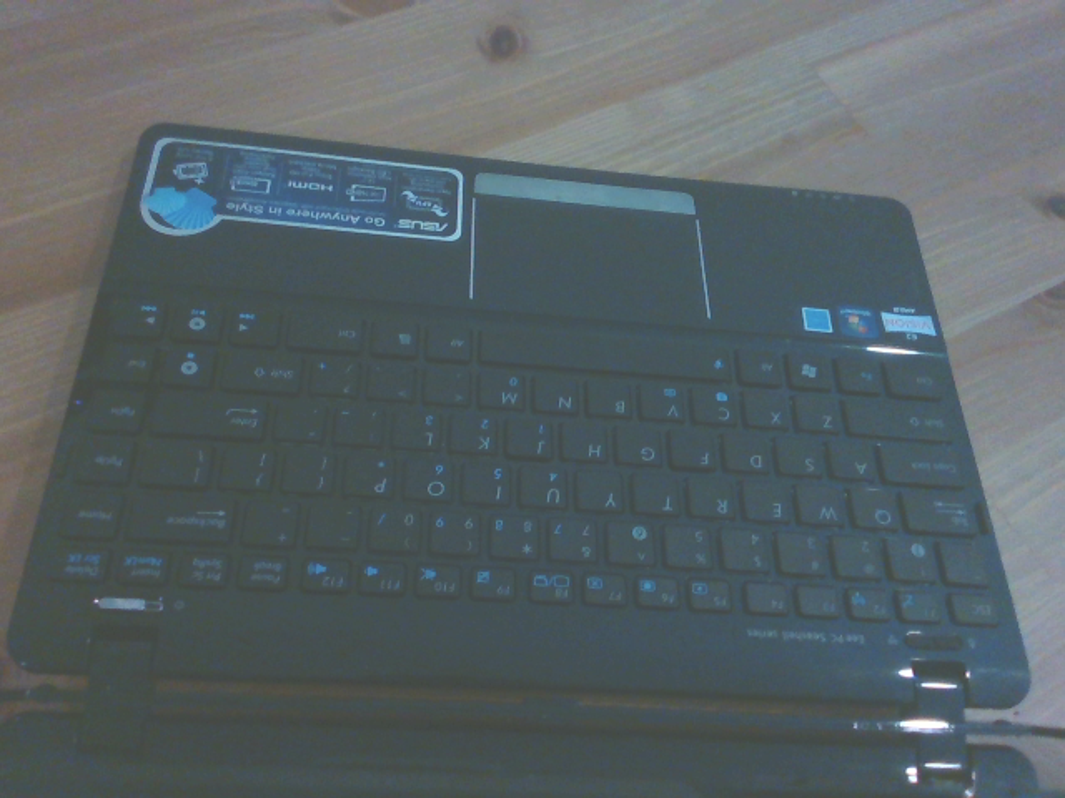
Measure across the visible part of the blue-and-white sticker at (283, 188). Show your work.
Physical size ~ 11.1 cm
Endpoints: (145, 186), (461, 192)
Size in pixels = sqrt((461 - 145)**2 + (192 - 186)**2) = 316 px
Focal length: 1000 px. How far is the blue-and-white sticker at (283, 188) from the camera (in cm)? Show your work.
Distance = focal length * physical size / size in pixels = 1000 * 11.1 / 316 = 35.1 cm
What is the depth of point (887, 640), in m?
0.315
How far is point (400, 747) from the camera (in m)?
0.285
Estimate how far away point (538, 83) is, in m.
0.421
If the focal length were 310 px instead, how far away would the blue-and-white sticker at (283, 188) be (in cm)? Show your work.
Distance = focal length * physical size / size in pixels = 310 * 11.1 / 316 = 10.9 cm
